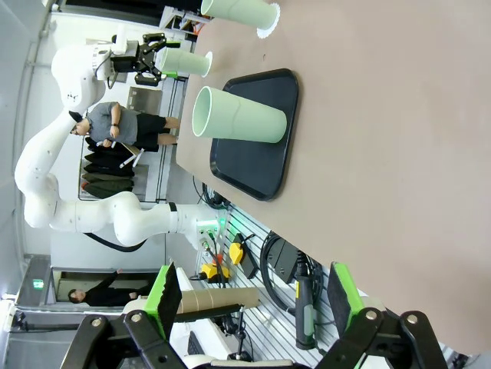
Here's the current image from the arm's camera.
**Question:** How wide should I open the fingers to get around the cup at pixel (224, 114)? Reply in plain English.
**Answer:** The cup at pixel (224, 114) is approximately 72mm in width.

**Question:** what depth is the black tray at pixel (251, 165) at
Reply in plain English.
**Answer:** The black tray at pixel (251, 165) appears at a camera distance of 611mm.

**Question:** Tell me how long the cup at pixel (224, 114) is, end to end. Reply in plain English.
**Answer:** From one end to the other, the cup at pixel (224, 114) is roughly 170mm.

